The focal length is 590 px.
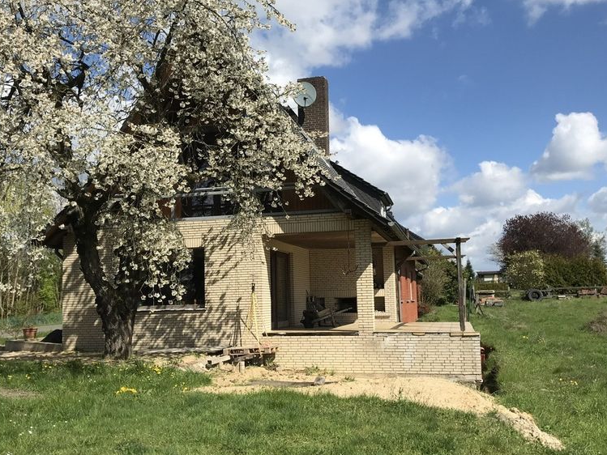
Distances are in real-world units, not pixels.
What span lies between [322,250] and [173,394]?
11886 millimetres

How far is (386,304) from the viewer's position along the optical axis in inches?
791

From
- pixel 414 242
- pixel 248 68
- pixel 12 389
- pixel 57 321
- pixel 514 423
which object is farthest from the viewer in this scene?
pixel 57 321

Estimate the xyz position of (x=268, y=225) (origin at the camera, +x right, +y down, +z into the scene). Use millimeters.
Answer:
(-881, -48, 14861)

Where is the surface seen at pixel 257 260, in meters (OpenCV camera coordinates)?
(-1.17, 0.83, 14.82)

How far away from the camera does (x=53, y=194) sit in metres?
10.4

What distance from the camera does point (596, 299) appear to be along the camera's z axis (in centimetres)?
3763

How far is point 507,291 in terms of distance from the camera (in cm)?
4699

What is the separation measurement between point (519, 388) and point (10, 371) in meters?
10.2

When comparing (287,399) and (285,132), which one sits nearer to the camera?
(287,399)

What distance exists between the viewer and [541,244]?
6294cm

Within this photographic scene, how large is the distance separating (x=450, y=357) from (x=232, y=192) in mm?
5989

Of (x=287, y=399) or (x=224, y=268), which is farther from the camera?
(x=224, y=268)

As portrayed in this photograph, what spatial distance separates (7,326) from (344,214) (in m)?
19.8

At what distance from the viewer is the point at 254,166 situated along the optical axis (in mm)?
12396

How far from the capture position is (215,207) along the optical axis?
15.3 meters

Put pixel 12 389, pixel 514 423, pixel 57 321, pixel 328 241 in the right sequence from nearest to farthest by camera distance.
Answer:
pixel 514 423
pixel 12 389
pixel 328 241
pixel 57 321

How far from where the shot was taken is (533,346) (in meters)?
18.5

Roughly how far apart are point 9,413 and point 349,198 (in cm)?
849

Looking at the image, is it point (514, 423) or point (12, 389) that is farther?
point (12, 389)

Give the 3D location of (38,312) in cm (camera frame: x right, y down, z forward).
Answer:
(-1602, 511, 3505)

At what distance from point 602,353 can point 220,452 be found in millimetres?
14567

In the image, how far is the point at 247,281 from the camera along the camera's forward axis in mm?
14758
